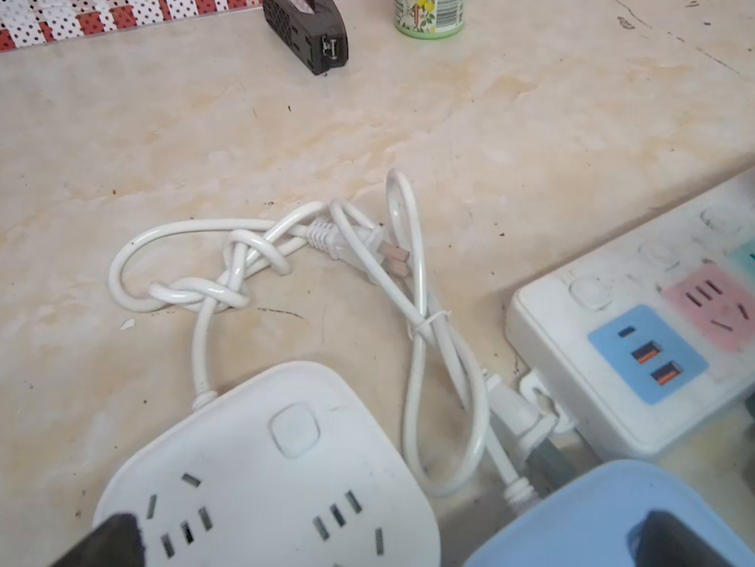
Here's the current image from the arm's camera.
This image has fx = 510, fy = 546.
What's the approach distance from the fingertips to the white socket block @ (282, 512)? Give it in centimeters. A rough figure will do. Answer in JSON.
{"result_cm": 5}
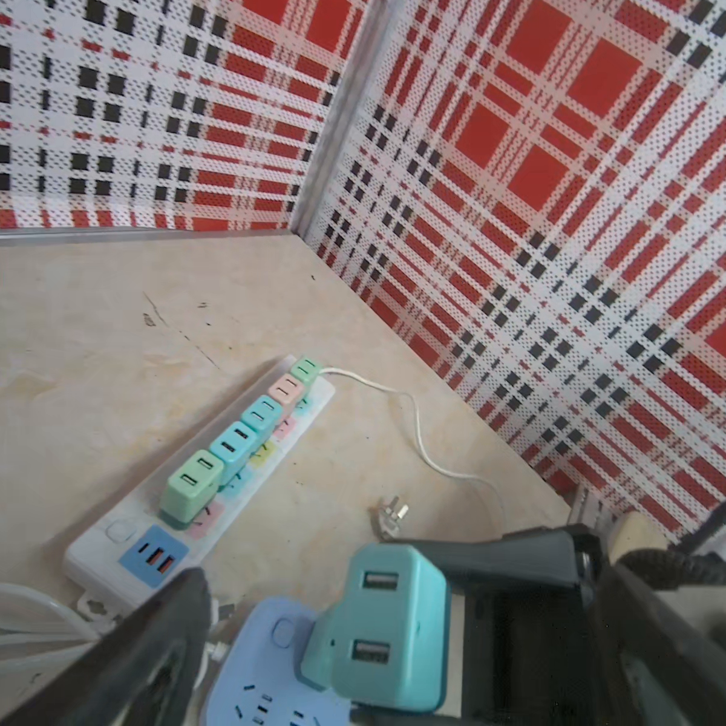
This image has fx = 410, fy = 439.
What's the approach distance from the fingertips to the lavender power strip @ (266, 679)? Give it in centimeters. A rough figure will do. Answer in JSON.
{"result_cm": 10}
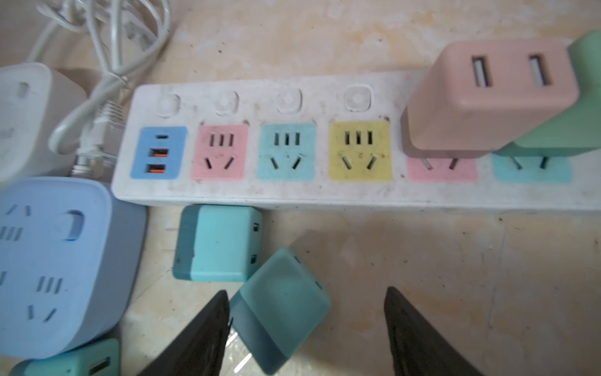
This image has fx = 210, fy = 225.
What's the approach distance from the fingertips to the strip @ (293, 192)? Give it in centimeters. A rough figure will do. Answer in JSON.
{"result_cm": 4}
